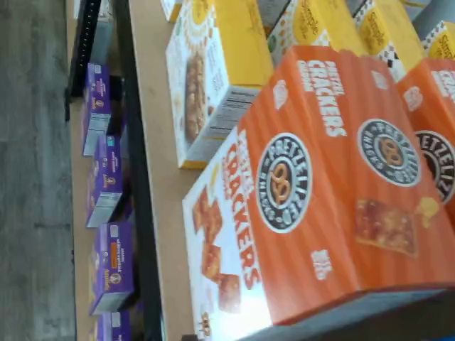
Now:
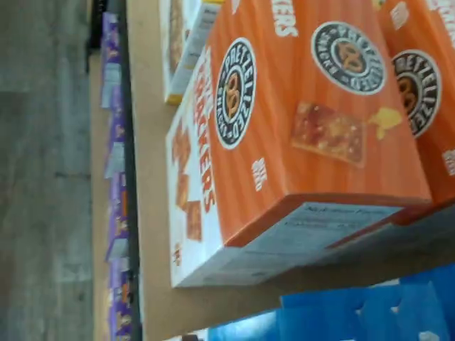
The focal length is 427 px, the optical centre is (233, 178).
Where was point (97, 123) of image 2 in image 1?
[79, 172]
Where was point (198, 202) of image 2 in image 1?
[236, 276]
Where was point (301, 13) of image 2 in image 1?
[345, 113]
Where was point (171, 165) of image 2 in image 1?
[193, 232]
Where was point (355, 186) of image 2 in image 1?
[415, 277]
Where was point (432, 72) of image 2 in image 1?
[449, 152]
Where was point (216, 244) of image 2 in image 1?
[263, 321]
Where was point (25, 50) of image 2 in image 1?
[3, 99]
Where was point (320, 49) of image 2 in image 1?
[366, 146]
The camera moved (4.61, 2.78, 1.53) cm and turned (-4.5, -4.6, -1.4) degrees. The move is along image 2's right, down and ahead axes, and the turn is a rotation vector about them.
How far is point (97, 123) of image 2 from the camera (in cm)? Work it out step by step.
Same point in image 1: (79, 172)
Lens distortion: small
Corrected for the turn = (79, 172) rotated by (4.5, 4.6, 1.4) degrees = (117, 136)
Disparity in x = 117 - 97 = 20 px
Pixels from centre = 117 - 233 = -116 px
Depth = (focal length · move right - pixels from centre · move ahead) / disparity = (427 · 4.61 - (-116) · 1.53) / 20 = (1968.47 - (-177.48)) / 20 = 2145.95 / 20 = 107.3 cm
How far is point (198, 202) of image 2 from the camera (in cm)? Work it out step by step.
Same point in image 1: (236, 276)
Lens distortion: small
Corrected for the turn = (236, 276) rotated by (4.5, 4.6, 1.4) degrees = (268, 242)
Disparity in x = 268 - 198 = 70 px
Pixels from centre = 268 - 233 = 35 px
Depth = (focal length · move right - pixels from centre · move ahead) / disparity = (427 · 4.61 - 35 · 1.53) / 70 = (1968.47 - 53.55) / 70 = 1914.92 / 70 = 27.4 cm
